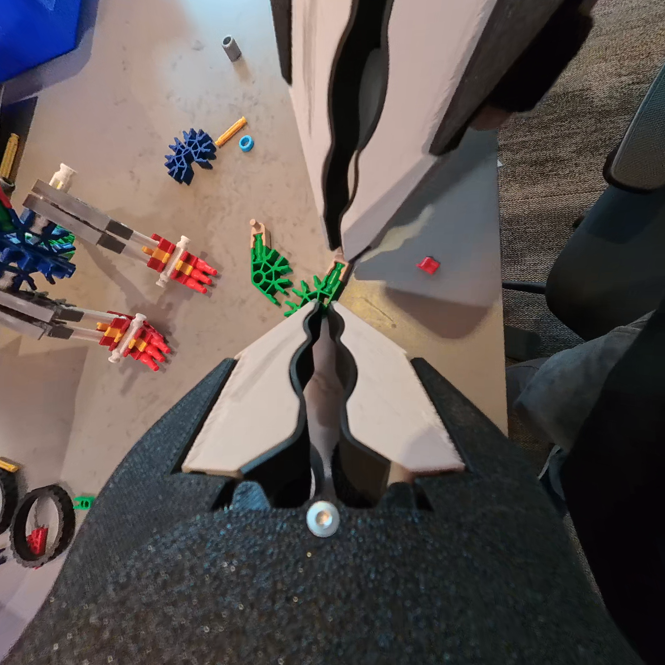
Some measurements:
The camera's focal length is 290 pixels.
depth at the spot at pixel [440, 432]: 0.072 m
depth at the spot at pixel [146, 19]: 0.240 m
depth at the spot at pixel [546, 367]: 0.380 m
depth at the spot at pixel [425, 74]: 0.076 m
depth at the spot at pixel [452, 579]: 0.044 m
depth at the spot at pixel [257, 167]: 0.185 m
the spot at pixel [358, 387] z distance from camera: 0.084 m
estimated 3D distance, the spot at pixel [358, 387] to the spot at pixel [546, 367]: 0.402 m
